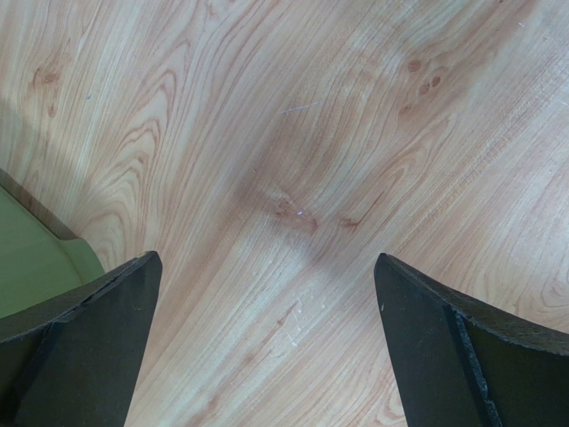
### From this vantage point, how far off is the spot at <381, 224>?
19.2 cm.

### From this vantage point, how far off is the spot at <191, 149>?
21.7 cm.

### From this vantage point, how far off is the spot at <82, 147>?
24.3 cm.

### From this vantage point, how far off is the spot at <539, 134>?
16.1 cm.

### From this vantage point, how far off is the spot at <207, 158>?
21.5 cm.

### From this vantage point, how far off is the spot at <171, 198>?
23.0 cm.

